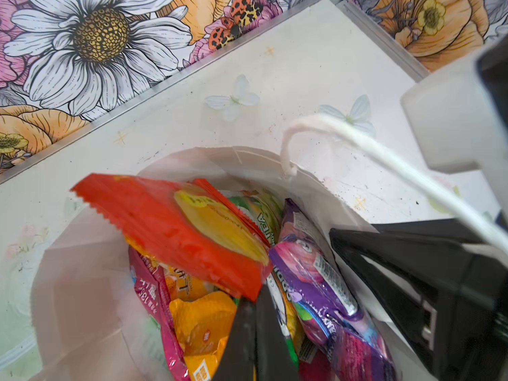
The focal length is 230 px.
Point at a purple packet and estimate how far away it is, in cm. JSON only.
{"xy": [337, 325], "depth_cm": 14.4}
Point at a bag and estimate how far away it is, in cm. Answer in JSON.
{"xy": [98, 340], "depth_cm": 15.9}
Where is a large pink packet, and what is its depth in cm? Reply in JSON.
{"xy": [150, 287], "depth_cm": 19.3}
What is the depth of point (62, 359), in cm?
13.4
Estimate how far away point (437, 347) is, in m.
0.100
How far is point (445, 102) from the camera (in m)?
0.064
